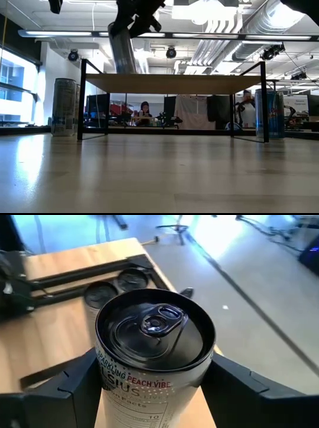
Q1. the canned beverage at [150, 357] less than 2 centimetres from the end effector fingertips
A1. no

